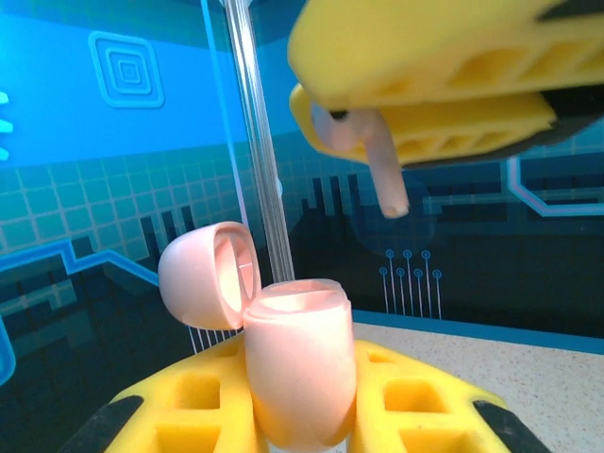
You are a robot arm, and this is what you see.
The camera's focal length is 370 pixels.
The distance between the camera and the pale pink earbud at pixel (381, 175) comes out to 7.7 cm.
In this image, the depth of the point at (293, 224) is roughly 86.4 cm.
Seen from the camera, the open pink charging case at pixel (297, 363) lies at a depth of 5.9 cm.
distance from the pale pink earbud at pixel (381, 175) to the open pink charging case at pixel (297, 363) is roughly 4.1 cm
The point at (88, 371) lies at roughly 53.4 cm from the camera.
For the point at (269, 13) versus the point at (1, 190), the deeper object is the point at (269, 13).
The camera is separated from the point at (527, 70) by 6.4 cm.
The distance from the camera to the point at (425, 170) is 67.0 cm.
